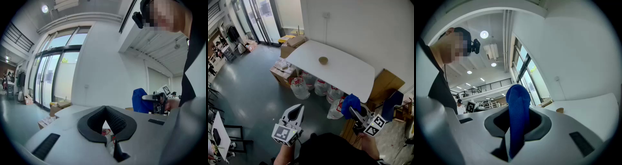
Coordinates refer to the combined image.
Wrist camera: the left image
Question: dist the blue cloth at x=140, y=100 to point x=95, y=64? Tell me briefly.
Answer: 1.25 metres or so.

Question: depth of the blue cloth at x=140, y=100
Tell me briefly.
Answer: Depth: 0.20 metres.

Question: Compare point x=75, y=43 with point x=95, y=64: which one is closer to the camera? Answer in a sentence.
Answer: That's point x=95, y=64.

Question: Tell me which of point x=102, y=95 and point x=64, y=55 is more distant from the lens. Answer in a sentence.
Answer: I'd go with point x=64, y=55.

